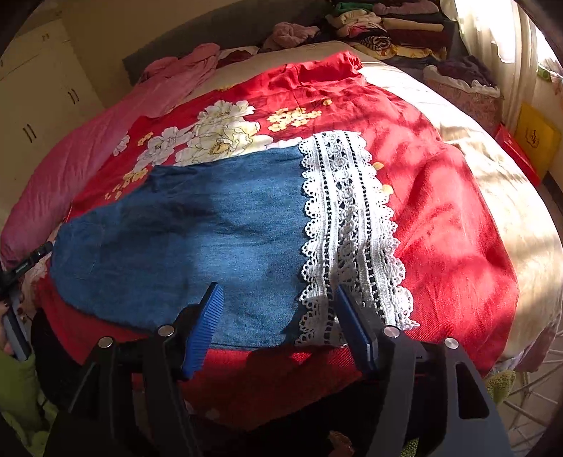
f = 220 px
> Find the depth of the bed @ (461, 197). (in centimetres)
Around 16.1 cm.
> Is point (452, 239) less than 7 cm from the camera? Reply YES or NO.
NO
> Could you work out the distance between the bed @ (461, 197) and point (324, 138)? (in centimetres)
Best guess: 15.6 cm.
> Looking at this photo, what's the depth of point (324, 138)? (in centimetres)
Point (324, 138) sits about 22.0 cm away.
> is point (440, 123) further away than 40 cm from cam
Reply YES or NO.
NO
> What's the 3D distance point (310, 84) to point (440, 123)? (in centimetres)
Approximately 30.9 cm.
> How far into the scene is point (310, 84), counting from the camera? (in centimetres)
Close to 43.6 cm.
